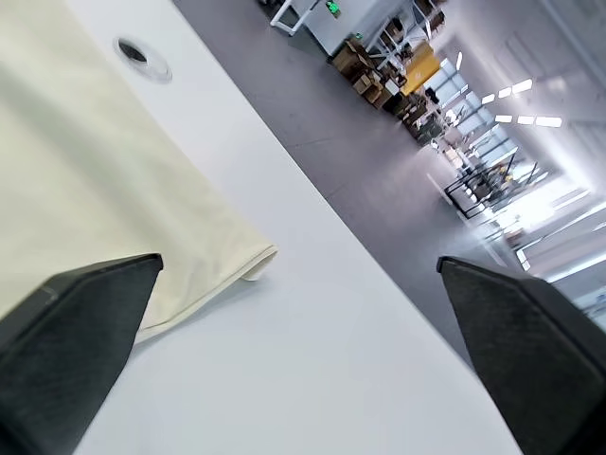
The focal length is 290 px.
Who's farther from the camera here, the point at 226,181 or the point at 98,287?
Answer: point at 226,181
Please compare the point at 125,245 and the point at 546,372 and say which is nearer to the camera.
Answer: point at 546,372
Identify whichever of the point at 129,219 and the point at 561,326 lies farther from the camera.
Answer: point at 129,219
Depth of the point at 218,375 from the viewer? (Unit: cm)
Answer: 18.1
what is distance between the point at 218,375 and the point at 561,326
(Unit: cm)
Answer: 17.7
Give the 3D distance separating the point at 125,245 and the point at 546,372. (Unit: cm)
Answer: 20.9
